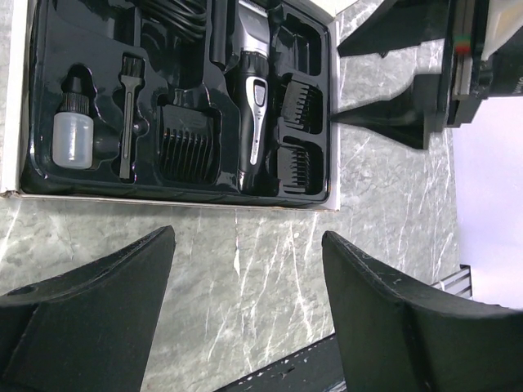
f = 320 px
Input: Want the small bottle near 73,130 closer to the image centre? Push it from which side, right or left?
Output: left
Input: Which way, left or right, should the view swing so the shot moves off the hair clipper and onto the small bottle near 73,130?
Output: left
